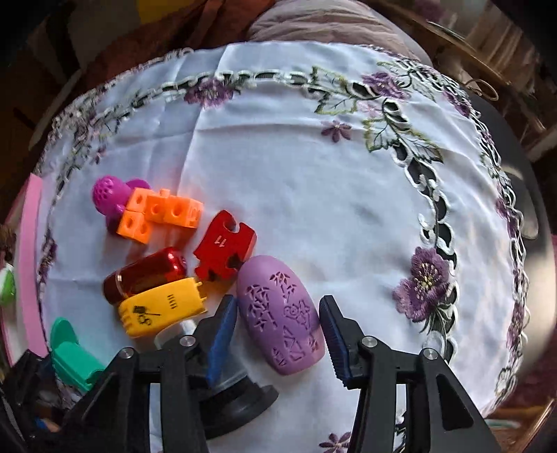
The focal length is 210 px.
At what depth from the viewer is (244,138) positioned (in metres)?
0.163

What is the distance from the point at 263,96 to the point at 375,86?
13.3cm

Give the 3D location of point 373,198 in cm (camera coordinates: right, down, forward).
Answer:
(7.4, -3.5, 14.9)

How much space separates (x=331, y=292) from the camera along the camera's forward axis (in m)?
0.134

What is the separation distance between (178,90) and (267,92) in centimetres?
11.0

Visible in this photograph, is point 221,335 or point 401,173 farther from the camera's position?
point 401,173

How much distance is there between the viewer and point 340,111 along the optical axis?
16.9 cm

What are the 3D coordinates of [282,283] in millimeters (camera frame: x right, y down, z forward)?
(3, 21, 112)

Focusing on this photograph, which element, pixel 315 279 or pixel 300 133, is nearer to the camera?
pixel 315 279

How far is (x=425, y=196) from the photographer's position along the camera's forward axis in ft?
0.488

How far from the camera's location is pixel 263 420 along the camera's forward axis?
11.1 cm

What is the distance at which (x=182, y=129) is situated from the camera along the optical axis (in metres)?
0.168

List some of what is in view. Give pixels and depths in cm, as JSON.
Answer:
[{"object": "yellow case", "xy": [162, 308], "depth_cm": 10.6}, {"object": "magenta peg", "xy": [110, 197], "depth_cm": 11.8}, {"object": "embroidered cloth", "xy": [313, 167], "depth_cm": 15.6}, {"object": "red bottle", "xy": [144, 274], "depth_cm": 11.7}]

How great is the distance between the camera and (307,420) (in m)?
0.111

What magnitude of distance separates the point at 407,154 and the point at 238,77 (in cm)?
19.5

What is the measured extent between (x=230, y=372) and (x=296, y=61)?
0.993ft

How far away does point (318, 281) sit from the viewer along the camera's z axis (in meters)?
0.136

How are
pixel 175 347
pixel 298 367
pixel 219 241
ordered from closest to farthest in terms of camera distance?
1. pixel 175 347
2. pixel 298 367
3. pixel 219 241
